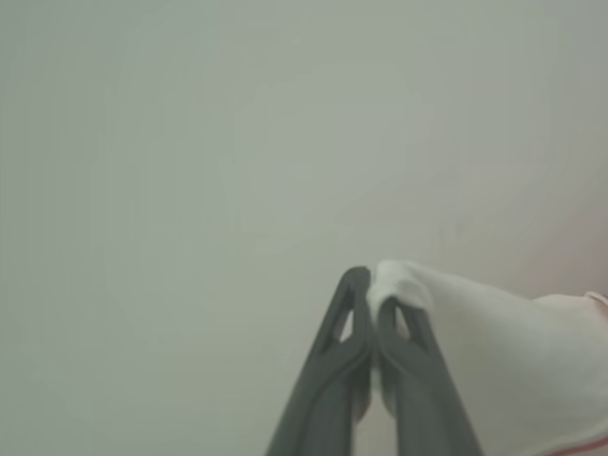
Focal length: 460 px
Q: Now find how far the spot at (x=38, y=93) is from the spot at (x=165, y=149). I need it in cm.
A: 6.8
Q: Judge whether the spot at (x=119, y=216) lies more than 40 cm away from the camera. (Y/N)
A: N
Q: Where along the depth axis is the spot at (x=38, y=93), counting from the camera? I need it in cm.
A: 27.2
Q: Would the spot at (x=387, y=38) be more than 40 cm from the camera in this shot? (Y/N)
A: N
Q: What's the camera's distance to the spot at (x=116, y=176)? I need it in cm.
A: 27.9
